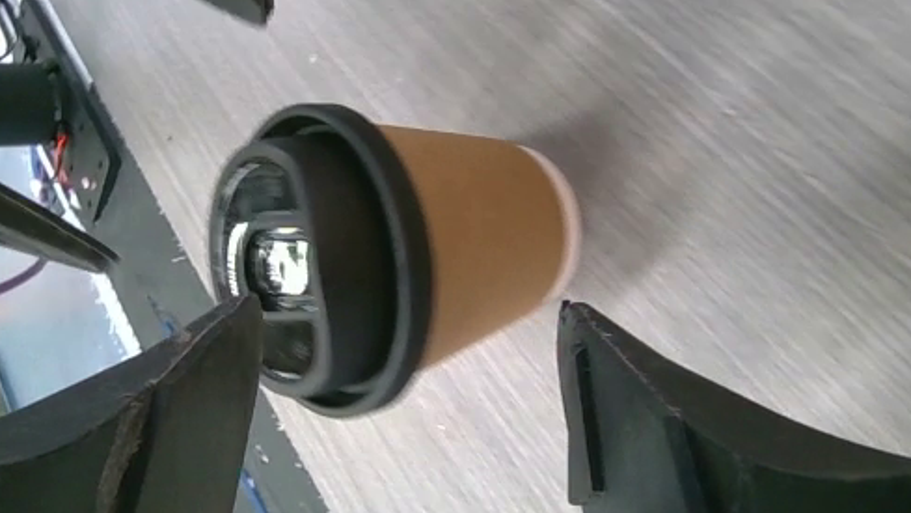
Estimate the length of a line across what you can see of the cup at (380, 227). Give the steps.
Physical span ≈ 7.9 cm
Endpoints: (301, 104), (458, 349)
Apparent span = √((458 - 301)² + (349 - 104)²) = 291 px
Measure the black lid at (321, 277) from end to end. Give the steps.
Physical span ≈ 8.2 cm
Endpoints: (321, 105), (321, 411)
Apparent span = 411 - 105 = 306 px
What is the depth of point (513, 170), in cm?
22.7
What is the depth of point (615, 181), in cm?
23.8
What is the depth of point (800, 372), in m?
0.20
